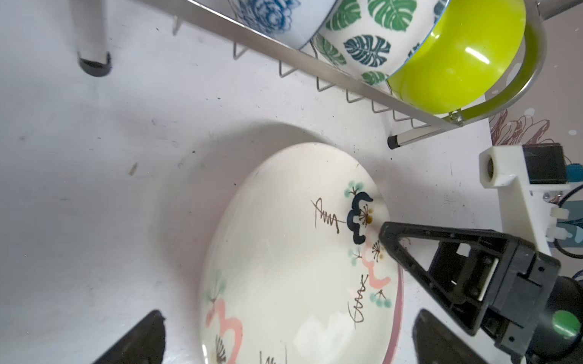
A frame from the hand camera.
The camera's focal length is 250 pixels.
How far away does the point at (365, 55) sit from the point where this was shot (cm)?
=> 15.5 cm.
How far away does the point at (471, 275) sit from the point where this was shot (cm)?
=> 17.7 cm.
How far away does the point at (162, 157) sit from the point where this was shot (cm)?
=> 16.9 cm.
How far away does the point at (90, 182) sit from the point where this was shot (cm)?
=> 14.4 cm.
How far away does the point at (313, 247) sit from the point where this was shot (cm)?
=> 21.4 cm.
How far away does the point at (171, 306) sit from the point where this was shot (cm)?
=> 16.0 cm.
